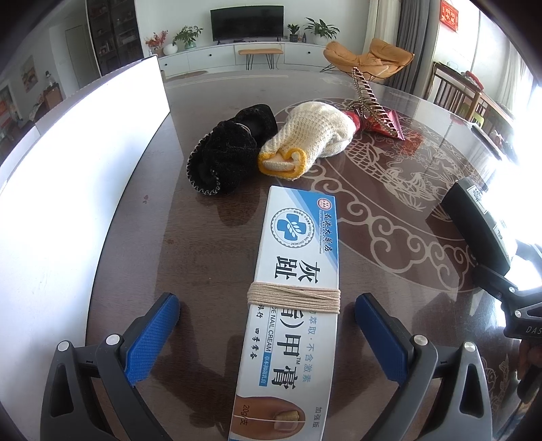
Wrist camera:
I need to know if the spot at (169, 398) is closer than 3.5 cm to the camera. (Y/N)

N

depth of the spot at (237, 167)

13.8 cm

Estimate the real-world distance between the spot at (169, 398) and the spot at (149, 357).

4.3 cm

The spot at (213, 228) from the spot at (160, 154), distance?

12.5 cm

camera distance: the spot at (213, 228) less than the spot at (173, 86)? (Y/N)

Y

